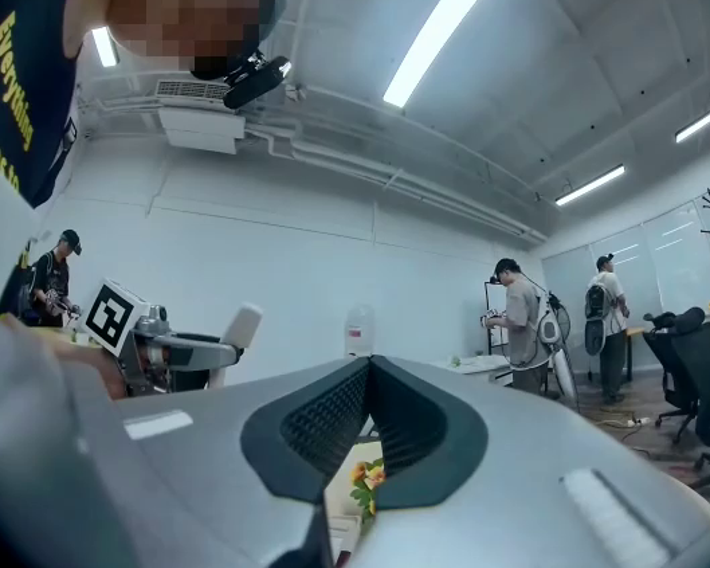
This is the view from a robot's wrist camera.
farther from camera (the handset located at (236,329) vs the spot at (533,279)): the spot at (533,279)
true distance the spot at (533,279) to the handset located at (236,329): 5.12 m
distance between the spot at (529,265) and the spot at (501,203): 1.58 m
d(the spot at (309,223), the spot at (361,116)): 1.55 m
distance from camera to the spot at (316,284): 2.09 m
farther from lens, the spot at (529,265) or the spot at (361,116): the spot at (529,265)
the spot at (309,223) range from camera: 2.17 m
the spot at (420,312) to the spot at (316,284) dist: 1.29 m
